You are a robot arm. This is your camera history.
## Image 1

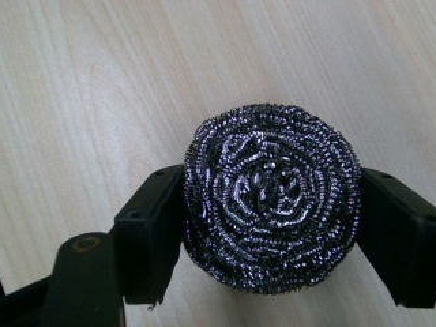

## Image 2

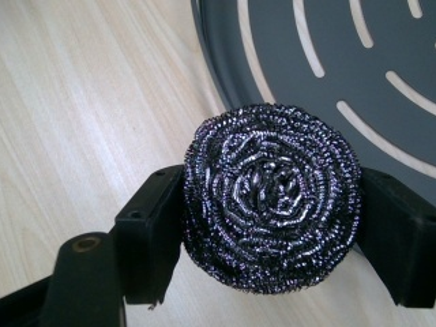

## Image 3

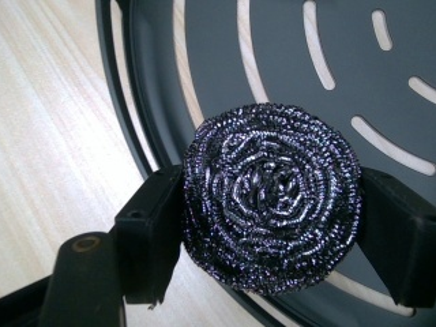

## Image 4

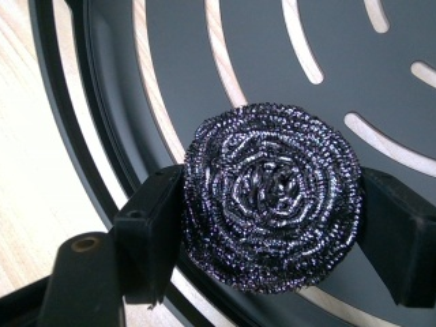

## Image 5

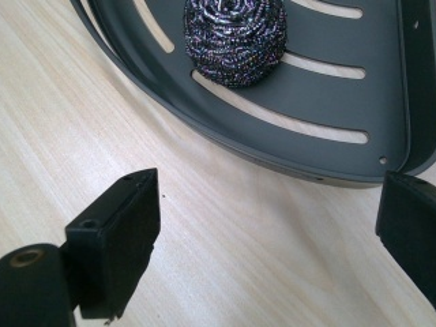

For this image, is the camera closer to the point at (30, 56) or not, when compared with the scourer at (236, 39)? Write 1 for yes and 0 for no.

0

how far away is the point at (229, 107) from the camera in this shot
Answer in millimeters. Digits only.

190

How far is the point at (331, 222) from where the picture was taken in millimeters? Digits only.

168

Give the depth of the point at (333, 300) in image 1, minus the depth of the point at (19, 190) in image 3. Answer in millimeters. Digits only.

-81

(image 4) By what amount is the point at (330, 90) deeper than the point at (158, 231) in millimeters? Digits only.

74

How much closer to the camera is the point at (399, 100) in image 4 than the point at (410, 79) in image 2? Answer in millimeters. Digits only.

56

